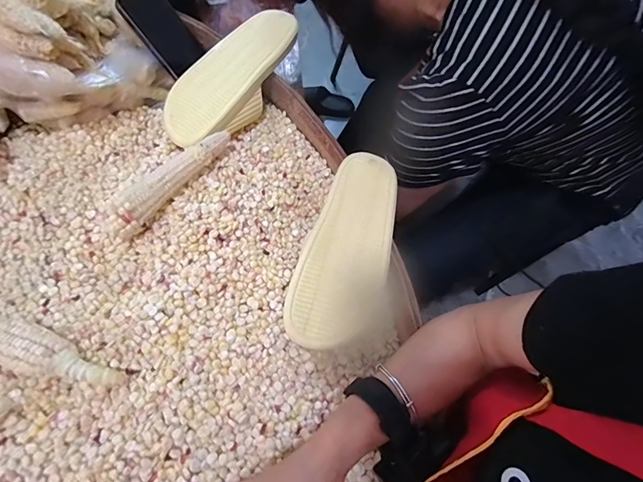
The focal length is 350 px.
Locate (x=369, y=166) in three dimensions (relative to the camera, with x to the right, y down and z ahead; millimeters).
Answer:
(60, -93, 433)

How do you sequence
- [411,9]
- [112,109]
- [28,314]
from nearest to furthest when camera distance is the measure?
[28,314] < [411,9] < [112,109]

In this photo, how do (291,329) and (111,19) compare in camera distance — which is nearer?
(291,329)

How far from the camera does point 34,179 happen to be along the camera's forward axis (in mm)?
445

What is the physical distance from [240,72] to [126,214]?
0.256 metres

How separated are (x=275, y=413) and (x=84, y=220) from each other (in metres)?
0.326

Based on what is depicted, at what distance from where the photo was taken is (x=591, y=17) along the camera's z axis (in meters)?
0.370

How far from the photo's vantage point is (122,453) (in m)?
0.330

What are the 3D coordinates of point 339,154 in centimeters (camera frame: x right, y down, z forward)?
(2.4, -11.6, 46.7)

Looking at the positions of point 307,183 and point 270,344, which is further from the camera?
point 307,183

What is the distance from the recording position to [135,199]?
0.393m

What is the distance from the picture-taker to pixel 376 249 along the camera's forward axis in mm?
399

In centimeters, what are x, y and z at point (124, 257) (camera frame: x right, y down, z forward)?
(-23.9, 2.0, 42.2)

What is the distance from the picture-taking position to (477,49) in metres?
0.398

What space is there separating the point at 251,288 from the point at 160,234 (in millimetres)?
128

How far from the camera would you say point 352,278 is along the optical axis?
0.388 metres

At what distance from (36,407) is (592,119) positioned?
2.332 feet

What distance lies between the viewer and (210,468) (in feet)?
1.096

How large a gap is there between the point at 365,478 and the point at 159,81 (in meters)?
0.587

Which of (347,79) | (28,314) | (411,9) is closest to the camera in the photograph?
(28,314)

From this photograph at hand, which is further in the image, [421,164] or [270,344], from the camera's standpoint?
[421,164]

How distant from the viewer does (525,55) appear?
39.8 cm

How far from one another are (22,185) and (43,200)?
0.038m
